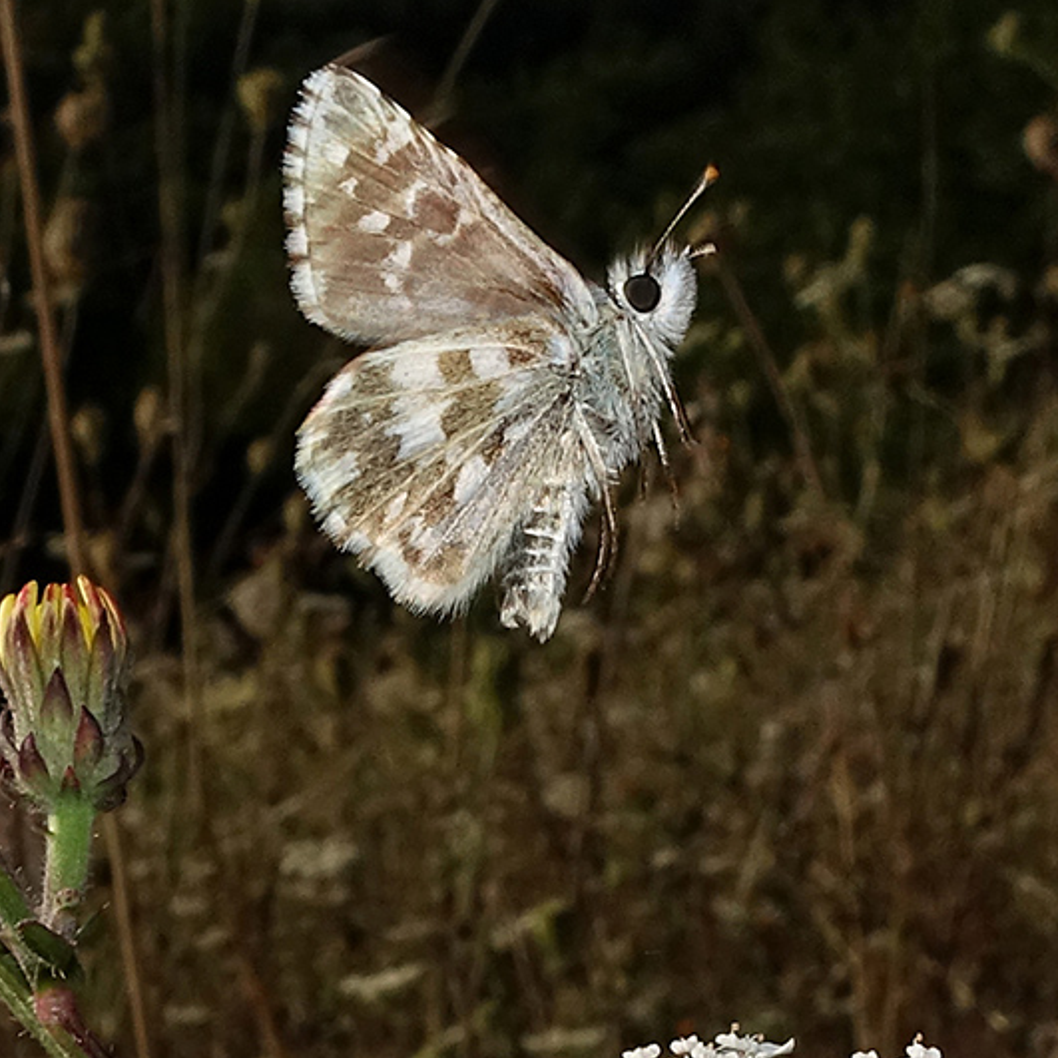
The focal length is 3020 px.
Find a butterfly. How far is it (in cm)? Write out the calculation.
Position in the image: (463, 361)
Opposite edges: (343, 66), (554, 624)
Size in pixels = √((554 − 343)² + (624 − 66)²) = 597 px
Physical size ≈ 2.6 cm
Depth = focal length × physical size ÷ size in pixels = 3020 × 2.6 ÷ 597 = 13.2 cm
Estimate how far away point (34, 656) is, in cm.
10.3
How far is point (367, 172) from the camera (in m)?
0.135
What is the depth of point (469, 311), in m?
0.133
